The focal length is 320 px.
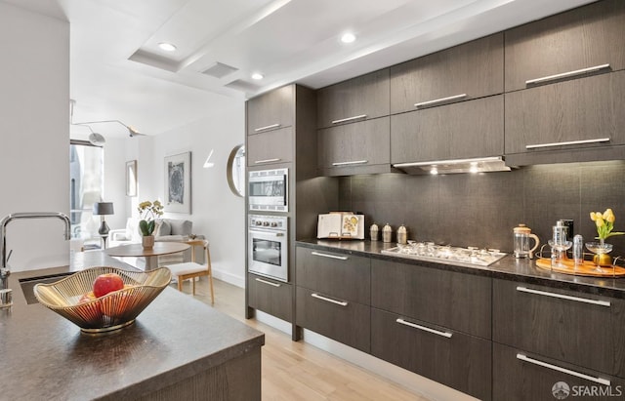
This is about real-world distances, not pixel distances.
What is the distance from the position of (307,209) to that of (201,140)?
3.14 m

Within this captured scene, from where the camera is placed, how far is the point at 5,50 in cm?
177

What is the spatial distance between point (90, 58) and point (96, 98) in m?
1.72

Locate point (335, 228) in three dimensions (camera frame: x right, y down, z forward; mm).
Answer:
(209, 258, 2906)

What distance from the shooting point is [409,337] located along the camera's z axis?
2100mm

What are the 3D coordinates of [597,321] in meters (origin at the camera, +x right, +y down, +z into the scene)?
(1.30, 0.55, 1.46)

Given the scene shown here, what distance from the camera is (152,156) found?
6820 millimetres

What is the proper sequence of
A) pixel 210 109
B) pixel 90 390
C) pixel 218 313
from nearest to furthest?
pixel 90 390 < pixel 218 313 < pixel 210 109

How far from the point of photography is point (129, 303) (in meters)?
0.93

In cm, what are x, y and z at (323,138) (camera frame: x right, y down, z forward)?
(10, -58, 296)

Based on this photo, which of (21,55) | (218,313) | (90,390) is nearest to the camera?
(90,390)

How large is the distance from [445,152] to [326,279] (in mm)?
1324

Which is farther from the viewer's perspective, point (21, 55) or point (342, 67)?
point (342, 67)

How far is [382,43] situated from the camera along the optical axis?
2.20 metres

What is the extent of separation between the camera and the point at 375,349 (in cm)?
228

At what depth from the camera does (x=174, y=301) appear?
122 centimetres

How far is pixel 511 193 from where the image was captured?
7.17 ft

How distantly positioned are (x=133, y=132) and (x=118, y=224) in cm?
453

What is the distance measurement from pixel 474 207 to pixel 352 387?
155 cm

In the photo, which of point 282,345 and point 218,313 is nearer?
point 218,313

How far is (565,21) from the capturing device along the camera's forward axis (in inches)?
68.0

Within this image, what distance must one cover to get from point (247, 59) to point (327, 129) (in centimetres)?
90
